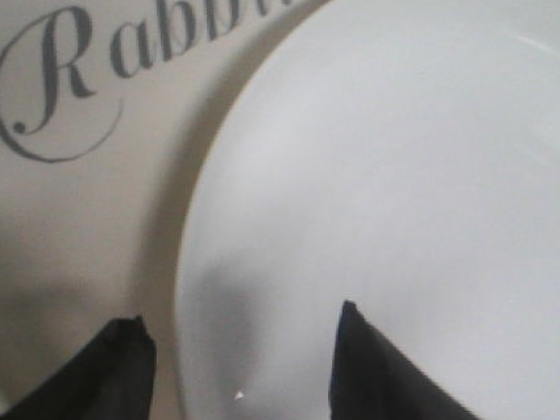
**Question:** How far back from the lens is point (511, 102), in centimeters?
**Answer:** About 19.3 centimeters

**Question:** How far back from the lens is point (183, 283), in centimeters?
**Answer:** About 13.1 centimeters

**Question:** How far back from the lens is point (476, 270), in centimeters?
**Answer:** About 18.3 centimeters

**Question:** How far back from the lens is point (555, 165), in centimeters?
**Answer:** About 19.8 centimeters

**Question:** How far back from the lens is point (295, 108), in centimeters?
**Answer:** About 15.5 centimeters

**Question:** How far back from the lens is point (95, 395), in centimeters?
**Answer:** About 8.7 centimeters

